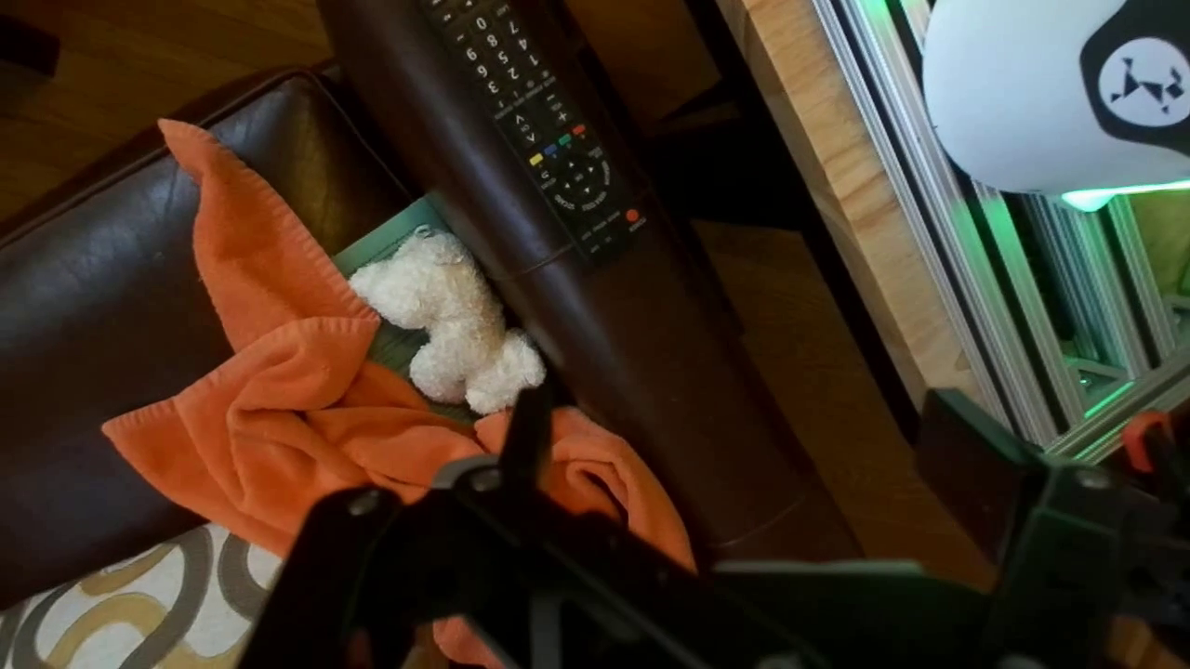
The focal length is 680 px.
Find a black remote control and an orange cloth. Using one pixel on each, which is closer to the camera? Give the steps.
Black remote control: at (551, 137), depth ≈ 41.9 cm
Orange cloth: at (299, 426), depth ≈ 51.6 cm
Compare the depths: 41.9 < 51.6
Closer to the camera: black remote control
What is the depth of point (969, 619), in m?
0.082
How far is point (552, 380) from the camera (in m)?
0.564
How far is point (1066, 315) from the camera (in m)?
0.439
